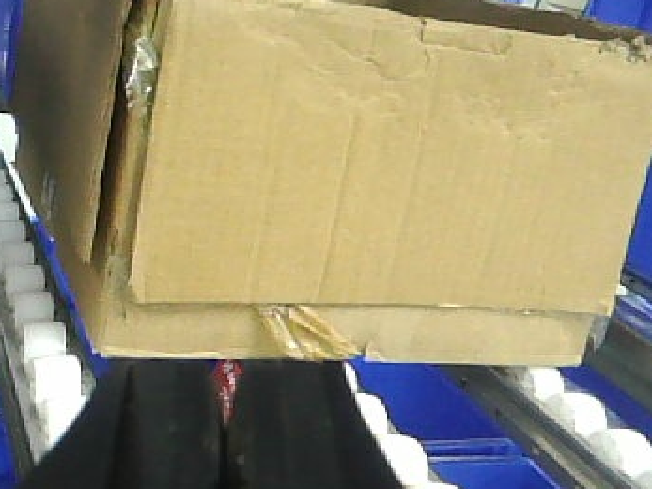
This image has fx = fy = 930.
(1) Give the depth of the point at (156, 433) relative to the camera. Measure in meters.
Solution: 0.091 meters.
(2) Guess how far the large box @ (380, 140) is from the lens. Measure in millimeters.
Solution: 458 millimeters.
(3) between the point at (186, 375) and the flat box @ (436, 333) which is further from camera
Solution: The flat box @ (436, 333).
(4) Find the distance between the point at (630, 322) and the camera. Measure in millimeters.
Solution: 697 millimeters.
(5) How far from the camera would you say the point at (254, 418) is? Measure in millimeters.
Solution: 93 millimeters.
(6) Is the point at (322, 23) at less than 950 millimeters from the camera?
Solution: Yes.
